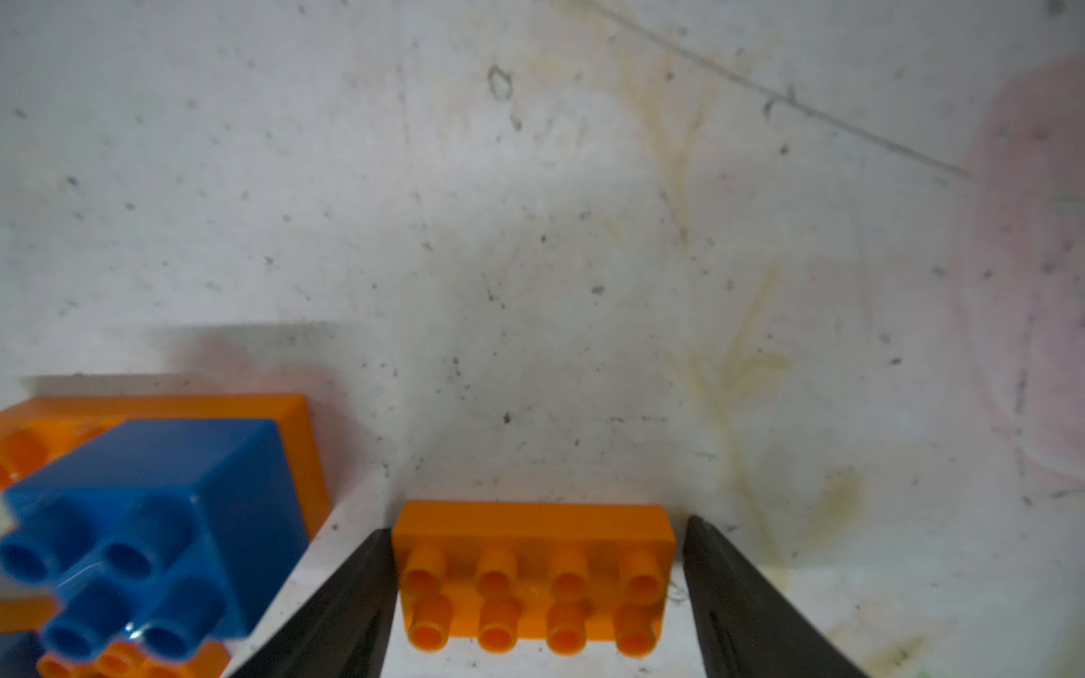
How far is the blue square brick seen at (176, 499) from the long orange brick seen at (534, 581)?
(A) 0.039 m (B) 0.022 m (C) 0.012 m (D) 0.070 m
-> (D) 0.070 m
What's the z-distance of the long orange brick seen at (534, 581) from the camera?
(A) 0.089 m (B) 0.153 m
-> (A) 0.089 m
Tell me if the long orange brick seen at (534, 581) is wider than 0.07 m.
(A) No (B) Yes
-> (A) No
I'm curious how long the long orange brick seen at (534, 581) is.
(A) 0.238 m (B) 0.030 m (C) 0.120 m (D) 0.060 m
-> (D) 0.060 m
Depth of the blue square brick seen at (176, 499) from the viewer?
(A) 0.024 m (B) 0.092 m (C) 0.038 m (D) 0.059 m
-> (D) 0.059 m
